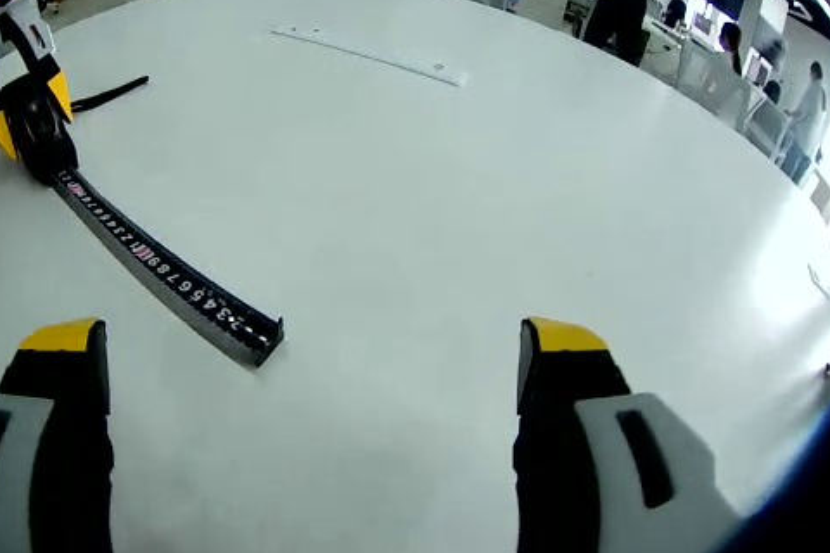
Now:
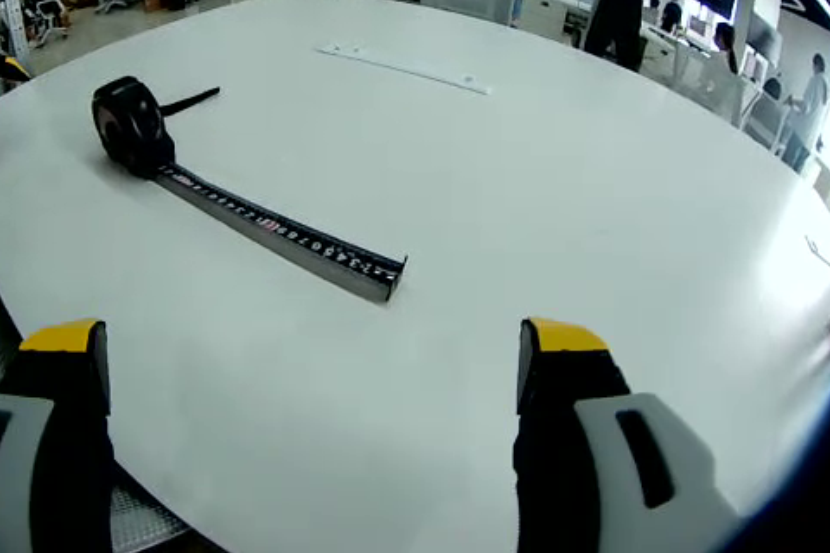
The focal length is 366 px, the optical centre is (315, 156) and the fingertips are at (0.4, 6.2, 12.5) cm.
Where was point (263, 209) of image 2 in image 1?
[142, 232]
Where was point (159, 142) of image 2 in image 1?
[59, 144]
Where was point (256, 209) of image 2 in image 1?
[136, 232]
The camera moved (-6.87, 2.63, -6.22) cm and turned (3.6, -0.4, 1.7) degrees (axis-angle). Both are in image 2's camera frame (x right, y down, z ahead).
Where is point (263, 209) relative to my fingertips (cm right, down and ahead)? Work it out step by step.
Match in image 1: (142, 232)
Lens distortion: too large to triangulate
Depth by eye ≈ 27.8 cm
Right of the camera = (x − centre x) × depth / focal length = (263 − 315) × 27.8 / 366 = -3.9 cm
Down from the camera = (y − centre y) × depth / focal length = (209 − 156) × 27.8 / 366 = 4.0 cm
From the fingertips = (right, down, depth) − fingertips = (-3.9, 4.0, 27.8) − (0.4, 6.2, 12.5) = (-4.3, -2.2, 15.3) cm
Between the fingers? no
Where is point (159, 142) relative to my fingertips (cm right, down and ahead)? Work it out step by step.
Match in image 1: (59, 144)
Lens distortion: too large to triangulate
Depth by eye ≈ 31.3 cm
Right of the camera ≈ -14.2 cm
Down from the camera ≈ -1.2 cm
From the fingertips = (right, down, depth) − fingertips = (-14.2, -1.2, 31.3) − (0.4, 6.2, 12.5) = (-14.6, -7.4, 18.8) cm
Between the fingers? no
